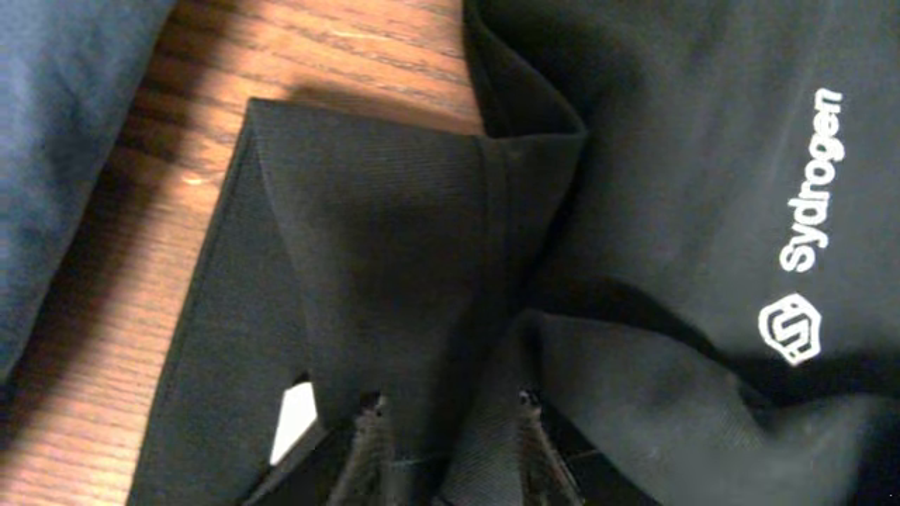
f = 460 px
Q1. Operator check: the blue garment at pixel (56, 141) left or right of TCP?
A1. Left

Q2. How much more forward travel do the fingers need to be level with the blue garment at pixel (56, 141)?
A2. 3.4 cm

